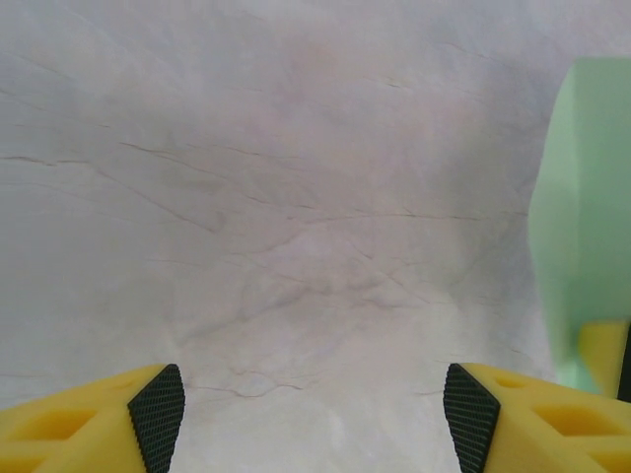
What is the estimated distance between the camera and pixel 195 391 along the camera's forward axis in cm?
16.4

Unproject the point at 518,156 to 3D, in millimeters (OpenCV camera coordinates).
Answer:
(146, -57, 270)

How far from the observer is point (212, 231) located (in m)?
0.178

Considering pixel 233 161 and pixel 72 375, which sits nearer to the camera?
pixel 72 375

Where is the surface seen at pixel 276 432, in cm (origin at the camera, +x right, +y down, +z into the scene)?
(-1.5, 8.9, 17.5)

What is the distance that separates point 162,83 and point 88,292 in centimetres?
9.9

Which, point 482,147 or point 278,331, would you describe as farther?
point 482,147

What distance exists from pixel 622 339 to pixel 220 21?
231 mm

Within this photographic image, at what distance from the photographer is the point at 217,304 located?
0.570 feet

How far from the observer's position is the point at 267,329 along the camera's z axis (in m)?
0.181

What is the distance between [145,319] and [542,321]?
0.797ft

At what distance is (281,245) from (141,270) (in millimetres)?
64

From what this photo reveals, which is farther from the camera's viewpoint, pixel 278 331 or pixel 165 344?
pixel 278 331

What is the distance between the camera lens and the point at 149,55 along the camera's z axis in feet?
0.587

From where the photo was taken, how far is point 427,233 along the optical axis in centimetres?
22.8

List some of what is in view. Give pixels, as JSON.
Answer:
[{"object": "paper", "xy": [582, 217]}]

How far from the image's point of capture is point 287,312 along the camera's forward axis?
18.6 centimetres

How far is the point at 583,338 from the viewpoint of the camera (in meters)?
0.181
